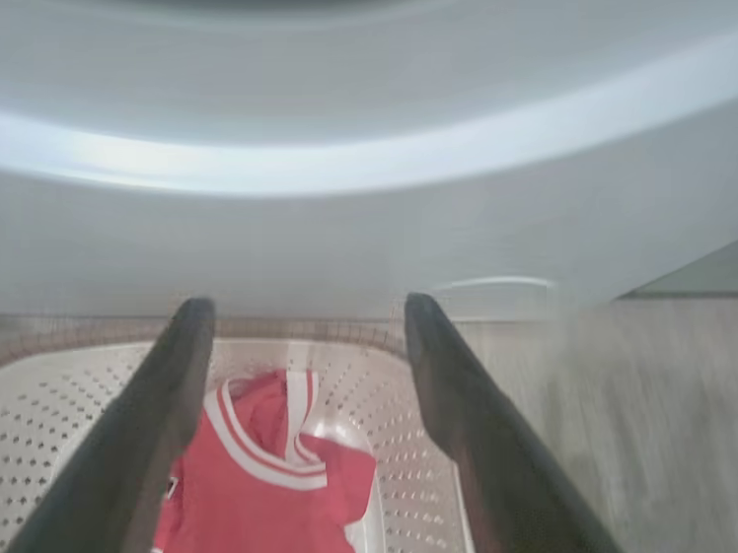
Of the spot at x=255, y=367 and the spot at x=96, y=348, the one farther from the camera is the spot at x=255, y=367.
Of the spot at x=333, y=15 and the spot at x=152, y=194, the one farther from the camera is the spot at x=152, y=194.
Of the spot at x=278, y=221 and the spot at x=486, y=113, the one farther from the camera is the spot at x=278, y=221.
